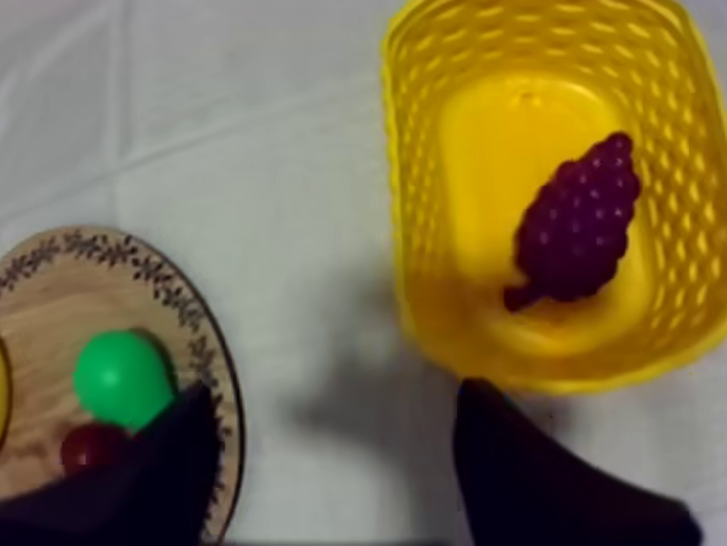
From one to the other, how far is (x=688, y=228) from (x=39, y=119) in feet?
1.71

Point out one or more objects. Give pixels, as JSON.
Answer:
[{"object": "yellow basket", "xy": [412, 218]}]

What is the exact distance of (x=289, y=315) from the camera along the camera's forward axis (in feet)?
1.22

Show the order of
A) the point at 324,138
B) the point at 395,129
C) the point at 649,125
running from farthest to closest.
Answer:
the point at 324,138
the point at 649,125
the point at 395,129

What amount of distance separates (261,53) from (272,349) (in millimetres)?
224

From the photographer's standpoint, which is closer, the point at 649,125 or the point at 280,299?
the point at 649,125

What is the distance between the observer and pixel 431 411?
1.132ft

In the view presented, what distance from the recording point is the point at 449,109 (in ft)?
1.21

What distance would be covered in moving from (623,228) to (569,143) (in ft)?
0.28

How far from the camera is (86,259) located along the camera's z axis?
0.40m

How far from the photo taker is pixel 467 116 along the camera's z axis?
1.209 feet

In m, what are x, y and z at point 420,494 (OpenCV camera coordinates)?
(0.036, 0.140, 0.337)

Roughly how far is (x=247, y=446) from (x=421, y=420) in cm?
11.8

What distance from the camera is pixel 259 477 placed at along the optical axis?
357mm

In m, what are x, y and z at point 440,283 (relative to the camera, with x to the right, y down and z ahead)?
(0.044, 0.006, 0.320)

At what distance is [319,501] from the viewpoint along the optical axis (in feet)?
1.14

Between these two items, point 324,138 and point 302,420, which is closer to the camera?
point 302,420

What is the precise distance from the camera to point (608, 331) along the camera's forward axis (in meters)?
0.33
